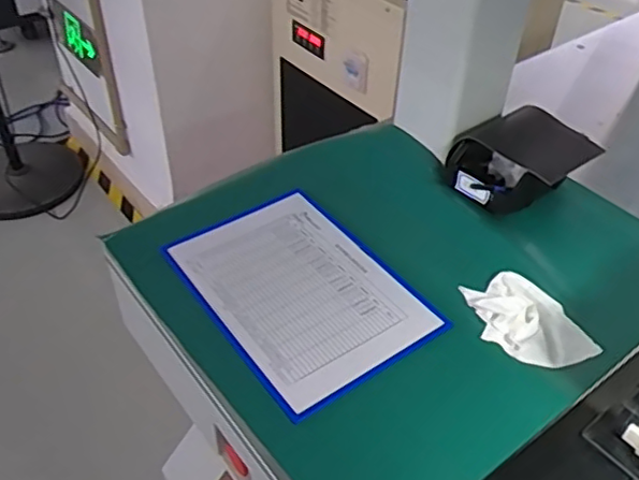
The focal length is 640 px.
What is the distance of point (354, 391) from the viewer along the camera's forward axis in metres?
0.668

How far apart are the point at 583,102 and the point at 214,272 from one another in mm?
941

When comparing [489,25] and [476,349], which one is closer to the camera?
[476,349]

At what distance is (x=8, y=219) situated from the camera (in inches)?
74.40

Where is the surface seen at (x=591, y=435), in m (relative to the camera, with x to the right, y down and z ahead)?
(0.262, 0.189, 0.624)

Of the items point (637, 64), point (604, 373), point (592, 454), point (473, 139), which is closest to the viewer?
point (592, 454)

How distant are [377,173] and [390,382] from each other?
1.146 ft

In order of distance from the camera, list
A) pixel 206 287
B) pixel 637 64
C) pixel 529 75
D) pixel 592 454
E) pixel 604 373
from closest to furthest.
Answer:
pixel 592 454 → pixel 604 373 → pixel 206 287 → pixel 529 75 → pixel 637 64

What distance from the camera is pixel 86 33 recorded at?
68.92 inches

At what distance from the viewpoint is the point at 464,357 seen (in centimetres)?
70.2

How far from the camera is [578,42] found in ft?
4.160

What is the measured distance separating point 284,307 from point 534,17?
103.5cm

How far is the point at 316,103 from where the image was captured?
1.649m

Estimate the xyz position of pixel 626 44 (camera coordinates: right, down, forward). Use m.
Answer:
(0.650, -0.414, 1.367)

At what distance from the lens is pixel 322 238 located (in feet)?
2.720

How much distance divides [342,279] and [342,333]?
0.277 ft

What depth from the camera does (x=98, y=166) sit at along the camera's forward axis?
198.9 cm

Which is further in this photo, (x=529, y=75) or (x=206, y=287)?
(x=529, y=75)

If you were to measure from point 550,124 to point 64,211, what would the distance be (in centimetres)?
149.0

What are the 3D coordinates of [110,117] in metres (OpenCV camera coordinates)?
(-0.611, -0.357, 1.849)

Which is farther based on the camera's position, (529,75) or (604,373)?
(529,75)

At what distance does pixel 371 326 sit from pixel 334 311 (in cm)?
4.6

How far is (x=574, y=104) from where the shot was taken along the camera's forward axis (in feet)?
4.374
